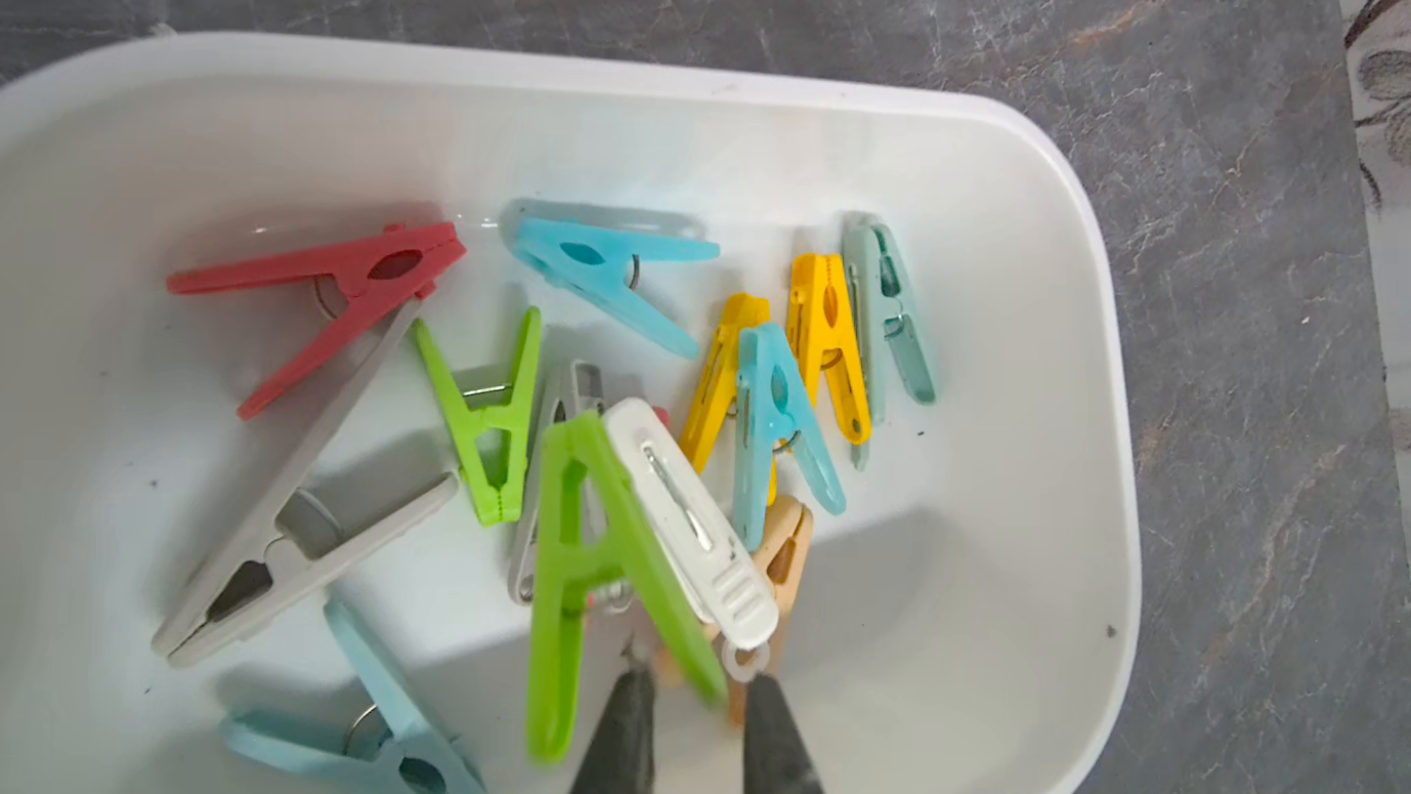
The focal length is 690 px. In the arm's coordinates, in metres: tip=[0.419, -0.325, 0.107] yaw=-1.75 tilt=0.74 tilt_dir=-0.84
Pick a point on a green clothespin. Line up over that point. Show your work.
Green clothespin: pixel (497, 497)
Spot straight below the gripper: (528, 567)
Offset right in the picture ≈ -0.009 m
Offset up in the picture ≈ 0.017 m
Picture right, in the arm's axes = (cos(yaw), sin(yaw)) = (cos(-1.75), sin(-1.75)) = (-0.178, -0.984)
Picture up, in the arm's axes = (-sin(yaw), cos(yaw)) = (0.984, -0.178)
Move = offset right × picture right + offset up × picture up = -0.009 × (-0.178, -0.984) + 0.017 × (0.984, -0.178) = (0.018, 0.006) m
Goal = tip + move = (0.419, -0.325) + (0.018, 0.006) = (0.437, -0.319) m
Length of the move = √(0.018² + 0.006²) = 0.019 m
Already lined up (within 0.02 m)? 0.019 < 0.02, so yes
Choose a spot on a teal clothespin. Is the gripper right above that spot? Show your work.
Teal clothespin: pixel (401, 762)
Spot straight below the gripper: (528, 567)
Offset right in the picture ≈ -0.027 m
Offset up in the picture ≈ -0.035 m
Picture right, in the arm's axes = (cos(yaw), sin(yaw)) = (cos(-1.75), sin(-1.75)) = (-0.178, -0.984)
Picture up, in the arm's axes = (-sin(yaw), cos(yaw)) = (0.984, -0.178)
Move = offset right × picture right + offset up × picture up = -0.027 × (-0.178, -0.984) + (-0.035) × (0.984, -0.178) = (-0.030, 0.033) m
Goal = tip + move = (0.419, -0.325) + (-0.030, 0.033) = (0.389, -0.292) m
Length of the move = √((-0.030)² + 0.033²) = 0.045 m
Lined up (within 0.02 m)? 0.045 ≥ 0.02, so no
